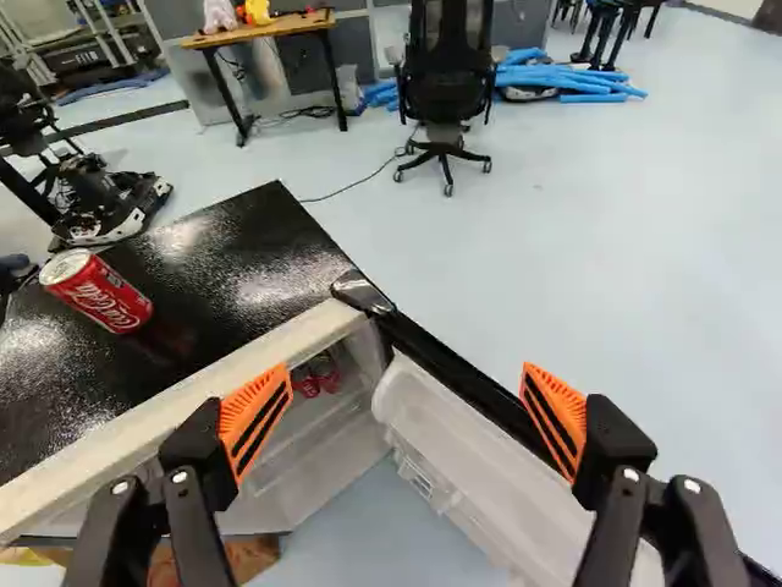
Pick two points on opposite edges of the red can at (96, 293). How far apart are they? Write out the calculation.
Physical span ≈ 6.0 cm
Opposite edges: (82, 313), (114, 269)
Span in the image = sqrt((114 - 82)^2 + (313 - 269)^2) = 54 px
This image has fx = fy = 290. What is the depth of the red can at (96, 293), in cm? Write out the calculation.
Depth = focal length * physical span / span in the image = 290 * 6.0 / 54 = 32.2 cm
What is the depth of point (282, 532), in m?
0.85
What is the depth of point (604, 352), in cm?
117.3
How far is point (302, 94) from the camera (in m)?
2.63
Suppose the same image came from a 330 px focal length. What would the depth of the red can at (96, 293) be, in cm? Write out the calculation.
Depth = focal length * physical span / span in the image = 330 * 6.0 / 54 = 36.7 cm
